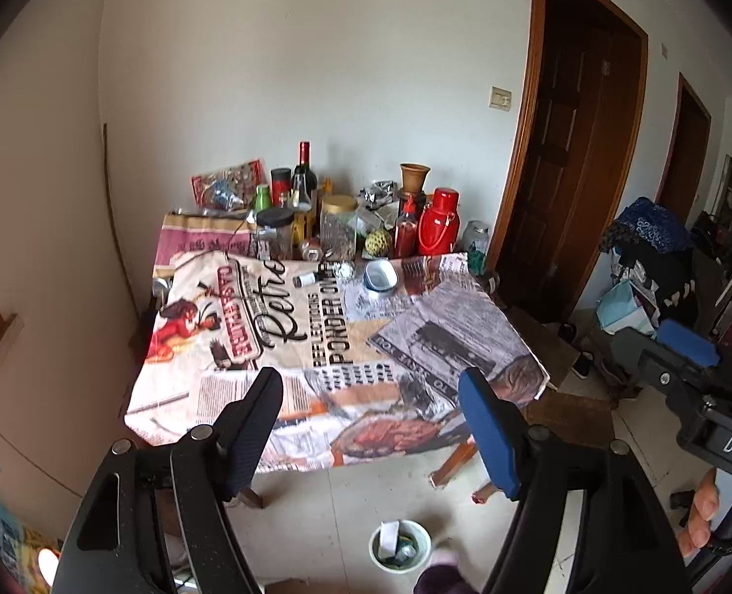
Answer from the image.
What's the range from the camera to point (306, 135)? No need to be exact. Write numbers in words.
Eighty-five centimetres
More than 20 centimetres between the camera and the table @ (321, 332)? True or false?
True
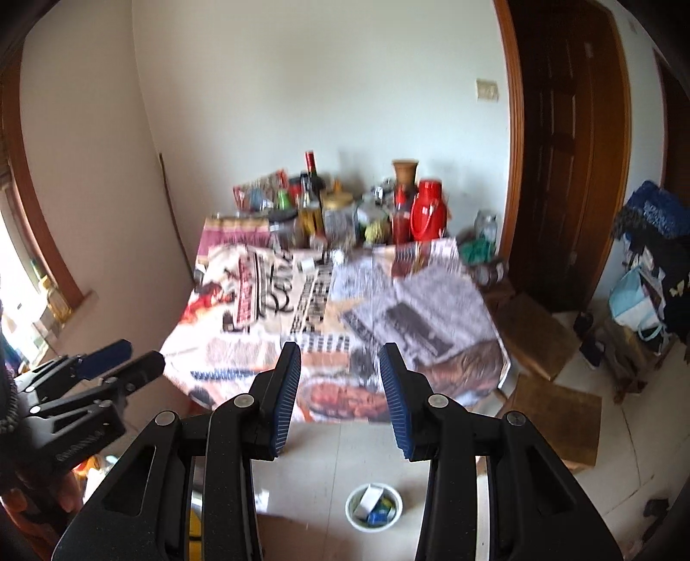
What's the range from the camera to point (211, 172)? No need to be exact. Write numbers in words.
One hundred centimetres
More than 33 centimetres between the camera and the small white bin @ (373, 507)? True or false?
True
